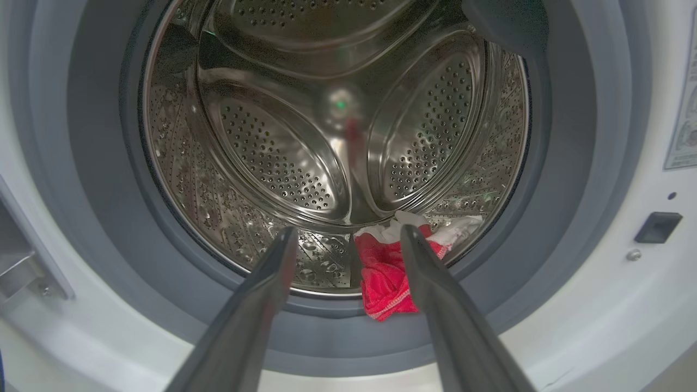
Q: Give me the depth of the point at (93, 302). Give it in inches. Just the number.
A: 6.9
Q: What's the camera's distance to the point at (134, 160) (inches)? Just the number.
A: 7.0
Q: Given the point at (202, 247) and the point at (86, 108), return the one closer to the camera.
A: point at (86, 108)
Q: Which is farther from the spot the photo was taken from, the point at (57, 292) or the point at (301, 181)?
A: point at (301, 181)
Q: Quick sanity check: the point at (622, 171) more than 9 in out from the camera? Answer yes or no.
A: No
